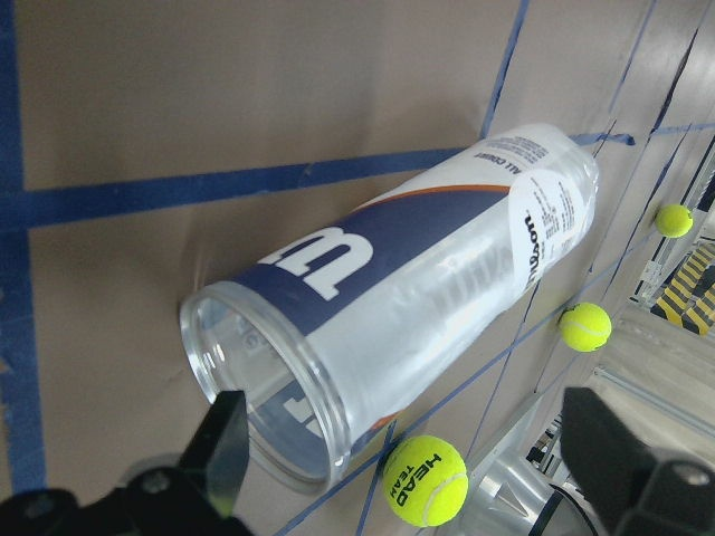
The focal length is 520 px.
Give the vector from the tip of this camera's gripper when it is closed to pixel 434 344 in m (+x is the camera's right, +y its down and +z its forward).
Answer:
(0.010, -0.014, 0.008)

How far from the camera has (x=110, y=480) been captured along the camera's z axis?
0.190 metres

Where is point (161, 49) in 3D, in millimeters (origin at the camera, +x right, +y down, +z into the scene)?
(-53, -56, 135)

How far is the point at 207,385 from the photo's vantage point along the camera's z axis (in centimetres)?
18.9

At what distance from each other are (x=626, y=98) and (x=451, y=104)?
0.323m

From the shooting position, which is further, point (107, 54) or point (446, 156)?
point (446, 156)

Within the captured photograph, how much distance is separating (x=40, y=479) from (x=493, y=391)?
0.517 m

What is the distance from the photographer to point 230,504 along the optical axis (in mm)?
125

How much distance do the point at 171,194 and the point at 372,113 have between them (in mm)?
92

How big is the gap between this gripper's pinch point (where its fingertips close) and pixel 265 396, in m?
0.055

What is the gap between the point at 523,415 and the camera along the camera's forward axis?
0.804 meters

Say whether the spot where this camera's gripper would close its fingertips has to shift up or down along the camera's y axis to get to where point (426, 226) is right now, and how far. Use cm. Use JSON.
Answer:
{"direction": "up", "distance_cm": 5.2}

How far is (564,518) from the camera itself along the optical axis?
2.334 ft

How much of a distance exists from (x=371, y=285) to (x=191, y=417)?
10.8 centimetres

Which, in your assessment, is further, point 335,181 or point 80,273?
point 335,181

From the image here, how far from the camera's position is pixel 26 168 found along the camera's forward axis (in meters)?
0.122

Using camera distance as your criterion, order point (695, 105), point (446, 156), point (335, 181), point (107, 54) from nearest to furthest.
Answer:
1. point (107, 54)
2. point (335, 181)
3. point (446, 156)
4. point (695, 105)

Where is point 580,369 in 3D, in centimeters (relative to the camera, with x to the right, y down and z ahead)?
(49.1, 23.7, 120.1)

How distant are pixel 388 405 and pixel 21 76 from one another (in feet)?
0.404

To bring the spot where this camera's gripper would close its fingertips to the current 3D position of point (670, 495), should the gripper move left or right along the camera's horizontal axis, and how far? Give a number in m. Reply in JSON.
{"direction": "right", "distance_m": 0.042}

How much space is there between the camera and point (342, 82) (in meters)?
0.191

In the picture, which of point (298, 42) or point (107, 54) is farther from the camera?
point (298, 42)

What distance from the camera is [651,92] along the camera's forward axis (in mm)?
557

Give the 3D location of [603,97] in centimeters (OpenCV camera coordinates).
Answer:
(20.0, -14.3, 44.0)

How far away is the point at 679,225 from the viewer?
3.401 ft

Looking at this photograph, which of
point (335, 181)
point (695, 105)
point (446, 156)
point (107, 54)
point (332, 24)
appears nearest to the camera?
point (107, 54)

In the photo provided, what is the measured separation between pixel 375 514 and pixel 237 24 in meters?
0.418
